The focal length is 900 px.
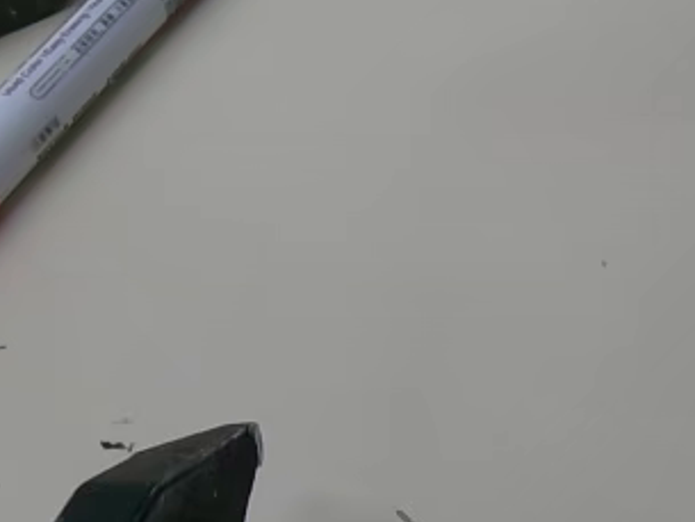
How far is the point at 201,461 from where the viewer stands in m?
0.087

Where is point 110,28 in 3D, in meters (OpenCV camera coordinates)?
(-0.049, -0.049, 0.205)

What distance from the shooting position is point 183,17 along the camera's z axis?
8.55 inches

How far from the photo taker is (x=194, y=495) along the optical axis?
8.4cm

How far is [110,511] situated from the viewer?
2.95 inches

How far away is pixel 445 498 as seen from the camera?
12.8 cm

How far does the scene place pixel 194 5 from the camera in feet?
0.720

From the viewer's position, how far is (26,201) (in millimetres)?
186

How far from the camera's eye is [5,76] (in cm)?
20.9

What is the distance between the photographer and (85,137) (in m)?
0.195
